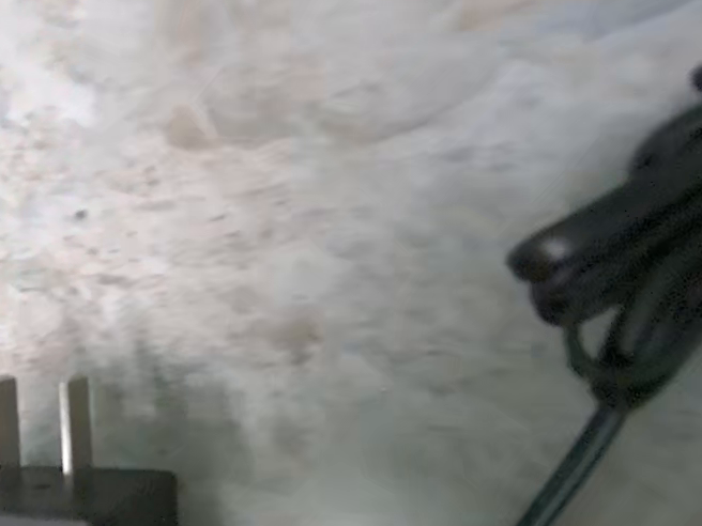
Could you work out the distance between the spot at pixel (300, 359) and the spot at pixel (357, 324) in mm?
10
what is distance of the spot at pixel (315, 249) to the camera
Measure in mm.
105
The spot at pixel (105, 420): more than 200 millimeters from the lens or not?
nope
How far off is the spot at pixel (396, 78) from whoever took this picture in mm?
103
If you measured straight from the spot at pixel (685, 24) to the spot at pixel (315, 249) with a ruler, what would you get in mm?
49
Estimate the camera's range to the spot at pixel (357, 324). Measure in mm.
103
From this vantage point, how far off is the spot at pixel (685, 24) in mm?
95
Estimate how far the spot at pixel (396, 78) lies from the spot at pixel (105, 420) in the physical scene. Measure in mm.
66
